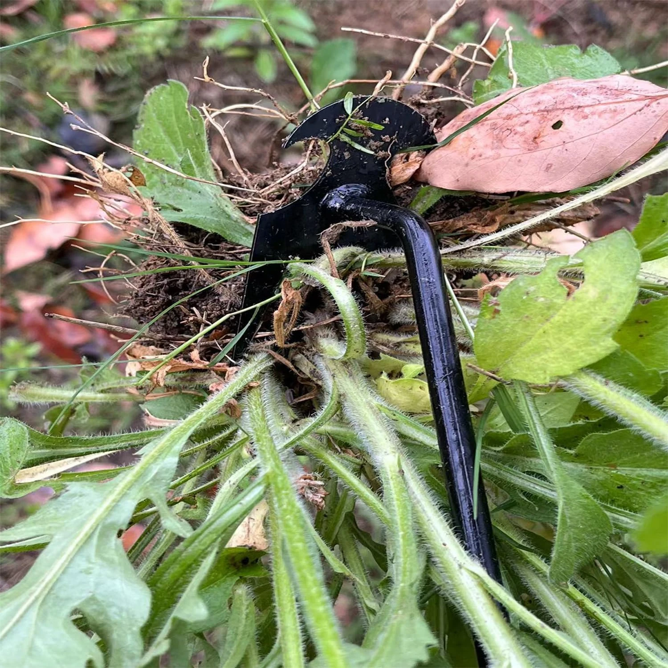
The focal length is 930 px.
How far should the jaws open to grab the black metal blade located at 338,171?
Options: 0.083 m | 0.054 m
0.054 m
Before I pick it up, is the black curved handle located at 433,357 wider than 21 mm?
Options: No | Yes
No
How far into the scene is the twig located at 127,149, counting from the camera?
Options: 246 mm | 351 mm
351 mm
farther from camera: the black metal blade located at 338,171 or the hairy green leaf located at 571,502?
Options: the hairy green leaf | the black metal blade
the black metal blade
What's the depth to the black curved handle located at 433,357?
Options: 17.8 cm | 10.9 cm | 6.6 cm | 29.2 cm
29.2 cm
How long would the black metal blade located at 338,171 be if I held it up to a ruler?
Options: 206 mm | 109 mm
109 mm
